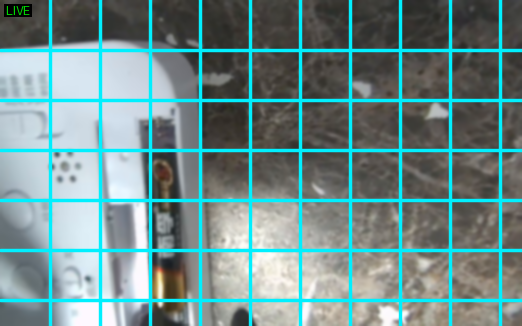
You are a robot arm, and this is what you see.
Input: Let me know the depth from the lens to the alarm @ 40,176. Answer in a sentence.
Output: The distance between the lens and the alarm @ 40,176 is 9.8 cm.
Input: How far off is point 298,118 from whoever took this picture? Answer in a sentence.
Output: Point 298,118 lies at roughly 14.5 cm from the camera.
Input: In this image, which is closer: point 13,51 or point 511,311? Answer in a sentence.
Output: Of point 13,51 and point 511,311, the one in front from the camera's view is point 13,51.
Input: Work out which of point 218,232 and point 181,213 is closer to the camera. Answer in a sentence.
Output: Point 218,232 and point 181,213 differ in depth, and the closer of them is point 181,213.
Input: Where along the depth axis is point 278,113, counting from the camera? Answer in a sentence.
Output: Point 278,113 is at a depth of 14.4 cm.
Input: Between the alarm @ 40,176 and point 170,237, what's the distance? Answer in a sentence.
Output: The segment joining the alarm @ 40,176 and point 170,237 has a length of 4.2 cm.
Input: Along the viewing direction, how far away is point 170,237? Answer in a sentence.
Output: The distance between the lens and point 170,237 is 10.5 cm.
